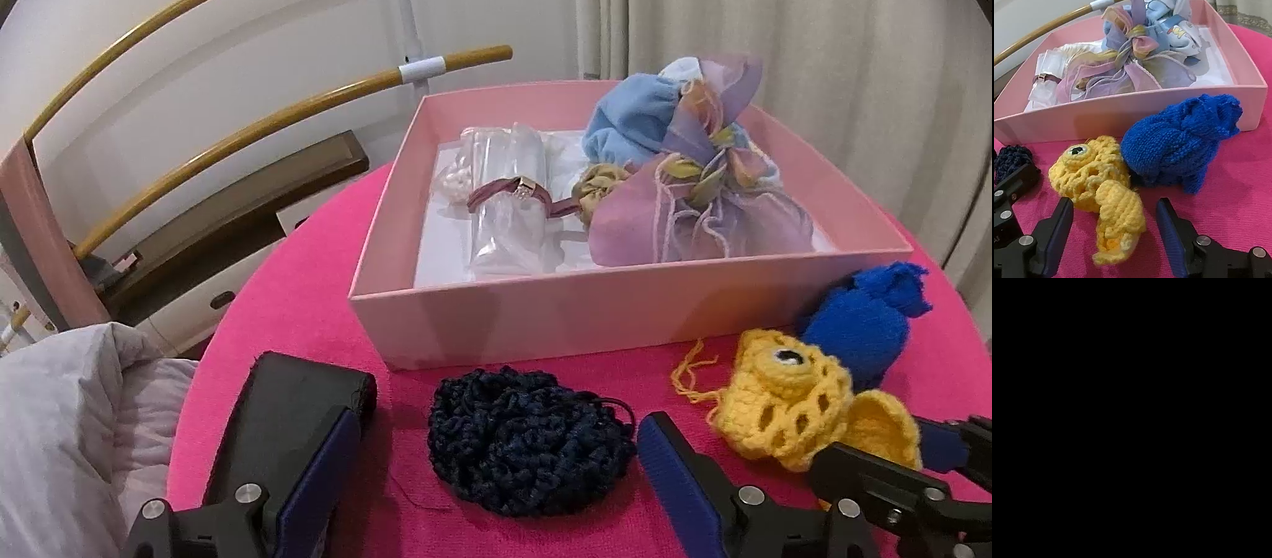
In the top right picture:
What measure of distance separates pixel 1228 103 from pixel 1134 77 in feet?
0.272

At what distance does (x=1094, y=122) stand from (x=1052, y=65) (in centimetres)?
12.8

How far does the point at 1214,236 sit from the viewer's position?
10.7 centimetres

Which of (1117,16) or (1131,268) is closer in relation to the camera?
(1131,268)

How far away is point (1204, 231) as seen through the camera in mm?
111

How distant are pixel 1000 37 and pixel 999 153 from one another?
54.39 inches

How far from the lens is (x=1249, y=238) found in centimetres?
9.9

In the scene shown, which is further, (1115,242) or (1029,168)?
(1029,168)

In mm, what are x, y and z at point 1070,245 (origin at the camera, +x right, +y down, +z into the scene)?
(-45, 78, 126)

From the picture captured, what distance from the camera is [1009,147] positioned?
0.183m

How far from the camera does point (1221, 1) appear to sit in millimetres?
931

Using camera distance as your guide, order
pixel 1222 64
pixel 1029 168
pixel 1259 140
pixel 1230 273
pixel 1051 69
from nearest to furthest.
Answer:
pixel 1230 273
pixel 1259 140
pixel 1029 168
pixel 1222 64
pixel 1051 69

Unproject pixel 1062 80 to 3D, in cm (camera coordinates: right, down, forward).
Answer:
(-7.3, -6.3, 19.5)

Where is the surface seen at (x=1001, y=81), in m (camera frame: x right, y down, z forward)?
(-0.962, -0.451, 1.193)

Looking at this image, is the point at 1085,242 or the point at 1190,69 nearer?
the point at 1085,242

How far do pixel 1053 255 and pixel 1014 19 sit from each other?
1.488m

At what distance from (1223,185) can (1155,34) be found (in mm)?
153

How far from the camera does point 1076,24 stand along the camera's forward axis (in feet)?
1.004

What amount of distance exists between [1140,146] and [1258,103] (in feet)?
0.299

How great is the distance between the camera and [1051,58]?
233 millimetres

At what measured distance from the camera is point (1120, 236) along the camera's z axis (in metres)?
0.088

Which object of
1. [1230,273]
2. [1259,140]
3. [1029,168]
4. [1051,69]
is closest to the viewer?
[1230,273]

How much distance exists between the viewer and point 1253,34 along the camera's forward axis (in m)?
0.236
